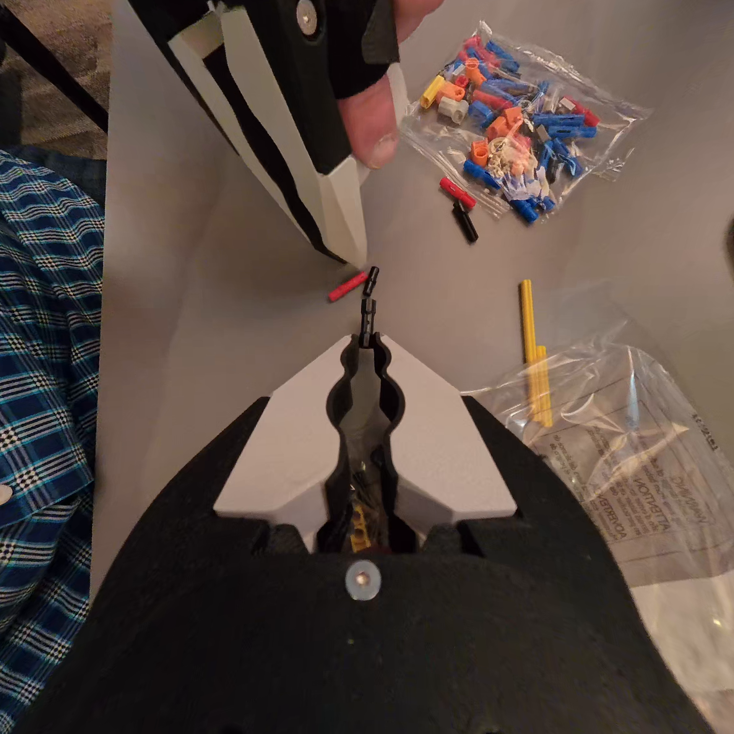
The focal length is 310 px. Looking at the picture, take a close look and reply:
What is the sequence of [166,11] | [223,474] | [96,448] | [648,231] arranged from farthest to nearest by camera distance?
1. [96,448]
2. [648,231]
3. [166,11]
4. [223,474]

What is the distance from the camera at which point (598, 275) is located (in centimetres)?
15.7

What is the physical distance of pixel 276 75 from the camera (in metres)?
0.08

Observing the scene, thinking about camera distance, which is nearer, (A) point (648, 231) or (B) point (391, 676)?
(B) point (391, 676)

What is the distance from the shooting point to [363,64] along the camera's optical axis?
0.09m

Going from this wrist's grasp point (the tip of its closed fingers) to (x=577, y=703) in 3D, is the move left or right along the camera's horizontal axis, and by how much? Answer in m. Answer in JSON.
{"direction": "right", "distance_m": 0.026}

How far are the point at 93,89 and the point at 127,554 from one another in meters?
1.85

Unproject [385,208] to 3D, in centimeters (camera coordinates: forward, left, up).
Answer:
(17.9, -1.1, 9.2)

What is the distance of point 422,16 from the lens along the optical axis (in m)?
0.10

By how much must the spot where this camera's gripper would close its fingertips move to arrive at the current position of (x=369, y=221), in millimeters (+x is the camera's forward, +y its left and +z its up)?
(26, -1, 70)

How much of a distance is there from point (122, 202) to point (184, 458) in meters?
0.17

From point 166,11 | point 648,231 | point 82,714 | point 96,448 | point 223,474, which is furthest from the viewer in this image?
point 96,448

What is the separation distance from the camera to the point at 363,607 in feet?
0.15

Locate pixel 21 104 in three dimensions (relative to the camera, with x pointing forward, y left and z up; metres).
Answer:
(1.176, 1.317, 1.003)

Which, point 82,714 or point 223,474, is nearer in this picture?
point 82,714

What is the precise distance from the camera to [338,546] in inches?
5.93

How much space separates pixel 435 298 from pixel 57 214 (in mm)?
264

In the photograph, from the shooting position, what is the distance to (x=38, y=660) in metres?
0.17

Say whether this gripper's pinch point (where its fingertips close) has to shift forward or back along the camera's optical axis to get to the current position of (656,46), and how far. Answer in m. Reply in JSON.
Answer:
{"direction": "forward", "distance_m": 0.019}

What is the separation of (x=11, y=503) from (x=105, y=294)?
4.73 inches

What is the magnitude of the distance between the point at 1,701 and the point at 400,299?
308 mm

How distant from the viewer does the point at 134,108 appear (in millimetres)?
214

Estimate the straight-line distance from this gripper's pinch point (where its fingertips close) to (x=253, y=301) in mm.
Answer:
76

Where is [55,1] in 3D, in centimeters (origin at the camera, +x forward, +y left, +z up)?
(127.6, 129.1, 151.4)

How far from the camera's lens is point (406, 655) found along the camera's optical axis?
0.137 ft

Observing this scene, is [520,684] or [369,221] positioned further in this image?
[369,221]

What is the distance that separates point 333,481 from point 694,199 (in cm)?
22.4
